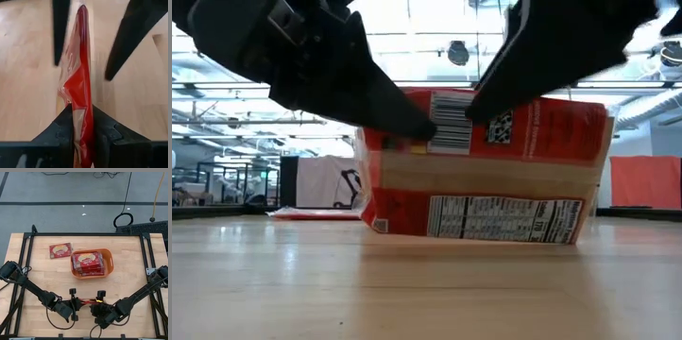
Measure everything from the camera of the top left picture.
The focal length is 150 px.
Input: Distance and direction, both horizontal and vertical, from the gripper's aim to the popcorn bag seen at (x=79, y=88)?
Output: 0.3 centimetres left / 2.4 centimetres up
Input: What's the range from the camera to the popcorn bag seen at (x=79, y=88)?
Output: about 8.7 centimetres
